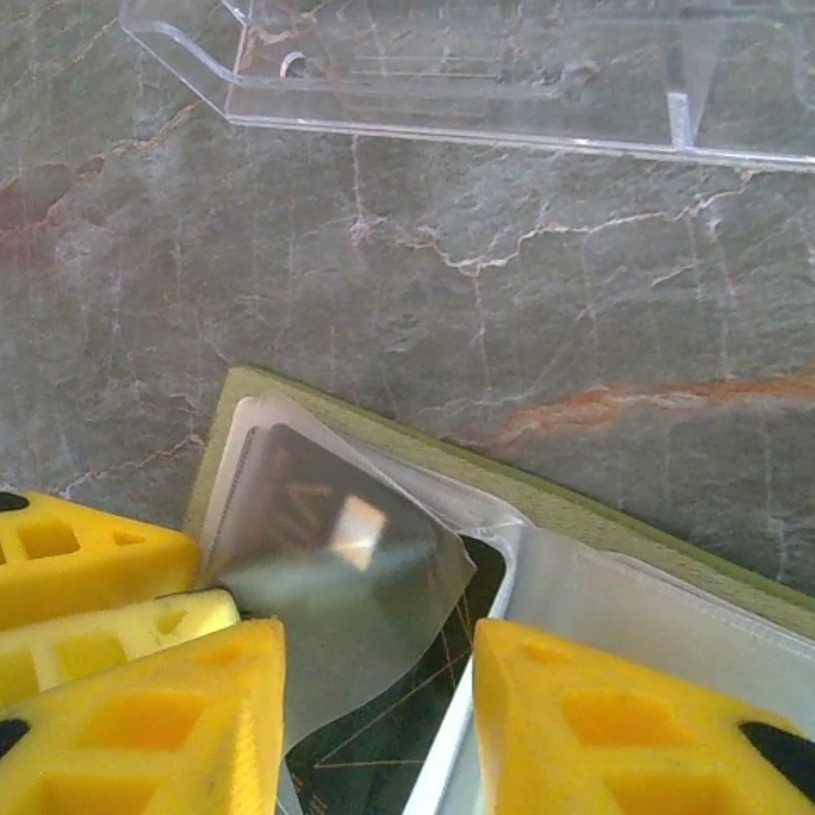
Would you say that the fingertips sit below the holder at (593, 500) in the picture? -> yes
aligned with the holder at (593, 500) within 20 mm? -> no
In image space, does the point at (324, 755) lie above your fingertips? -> no
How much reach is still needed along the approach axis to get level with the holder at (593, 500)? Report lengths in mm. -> 22
